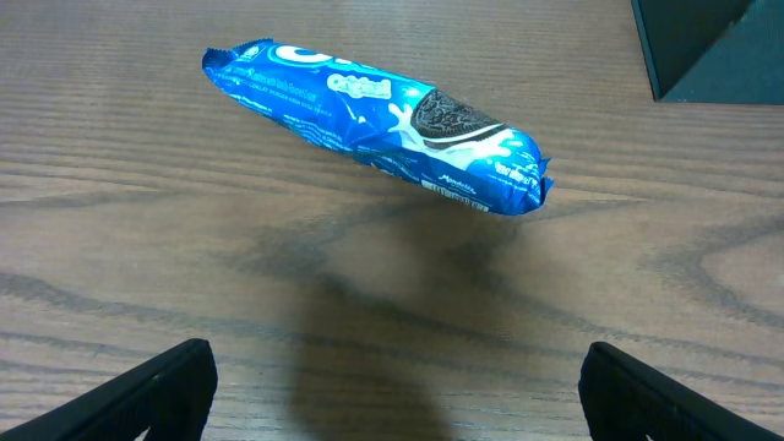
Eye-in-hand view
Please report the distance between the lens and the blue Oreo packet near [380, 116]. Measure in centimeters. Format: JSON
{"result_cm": 19.3}

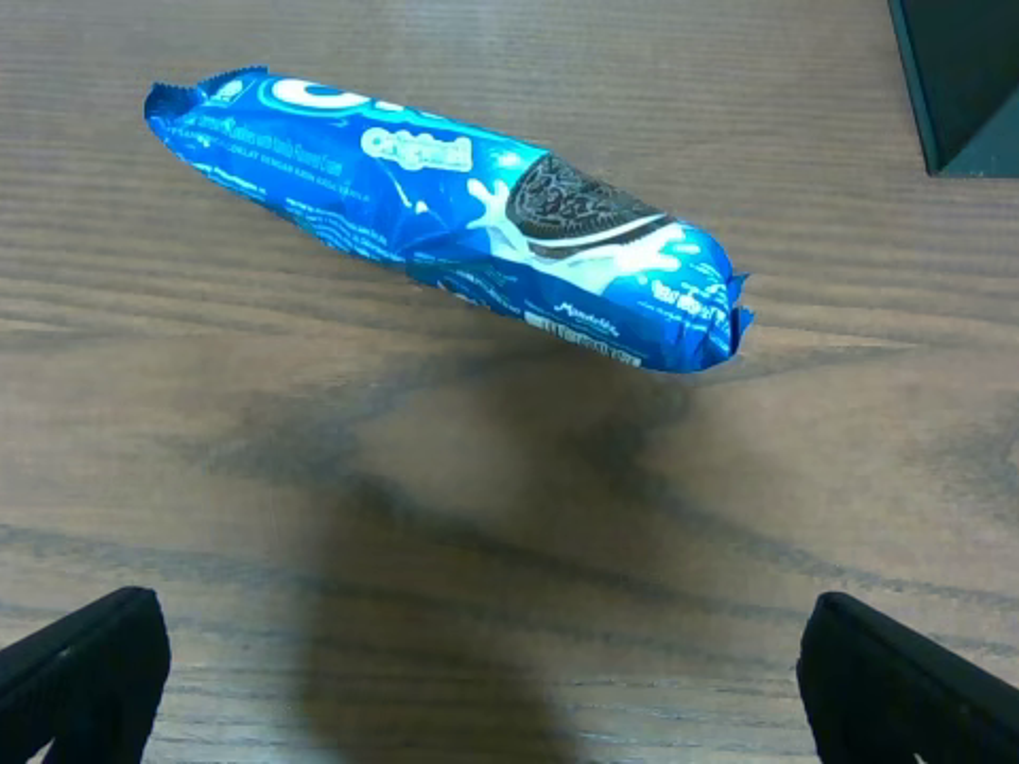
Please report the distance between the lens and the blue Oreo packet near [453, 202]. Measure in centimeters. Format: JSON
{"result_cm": 19.3}

